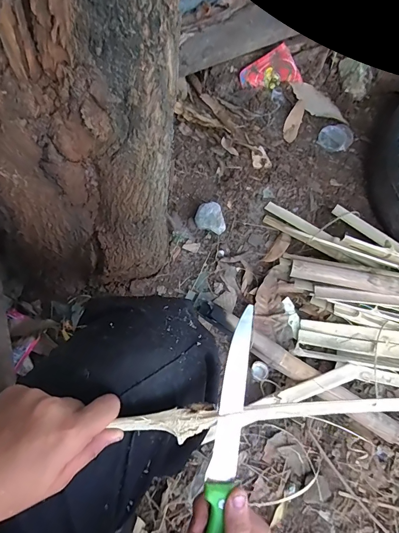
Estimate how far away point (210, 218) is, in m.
0.853
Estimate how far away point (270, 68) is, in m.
1.007
